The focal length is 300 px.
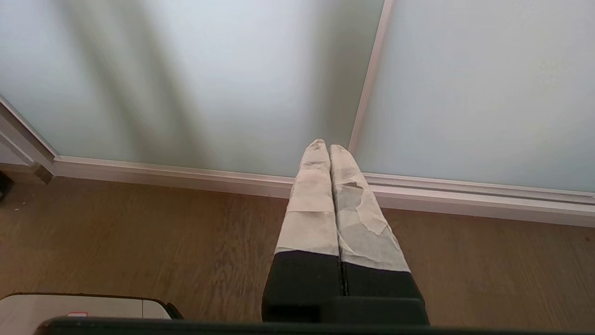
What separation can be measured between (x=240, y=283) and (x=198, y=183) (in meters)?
0.301

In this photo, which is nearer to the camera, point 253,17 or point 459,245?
point 253,17

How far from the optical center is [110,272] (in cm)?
72.7

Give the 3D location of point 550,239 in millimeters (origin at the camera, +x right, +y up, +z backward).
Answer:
(717, -199, -830)

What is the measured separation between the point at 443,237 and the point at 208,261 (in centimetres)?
63.2

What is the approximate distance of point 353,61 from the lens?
0.517 metres

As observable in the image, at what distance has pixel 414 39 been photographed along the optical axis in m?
0.478

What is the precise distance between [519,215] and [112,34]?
1073 mm

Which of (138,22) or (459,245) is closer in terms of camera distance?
(138,22)

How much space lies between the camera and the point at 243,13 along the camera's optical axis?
18.33 inches

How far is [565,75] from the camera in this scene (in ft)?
1.682

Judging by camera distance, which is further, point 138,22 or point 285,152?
point 285,152

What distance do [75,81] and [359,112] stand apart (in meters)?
0.582

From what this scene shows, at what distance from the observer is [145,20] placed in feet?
1.603

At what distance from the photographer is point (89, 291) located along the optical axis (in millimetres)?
699

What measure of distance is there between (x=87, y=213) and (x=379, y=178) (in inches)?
31.38

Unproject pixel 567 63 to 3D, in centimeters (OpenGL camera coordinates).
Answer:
(45.6, 17.7, -49.4)

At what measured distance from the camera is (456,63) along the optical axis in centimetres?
50.7

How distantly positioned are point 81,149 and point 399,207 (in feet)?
2.909

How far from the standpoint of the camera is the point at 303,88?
22.51 inches

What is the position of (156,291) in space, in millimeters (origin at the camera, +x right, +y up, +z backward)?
(-331, -289, -706)
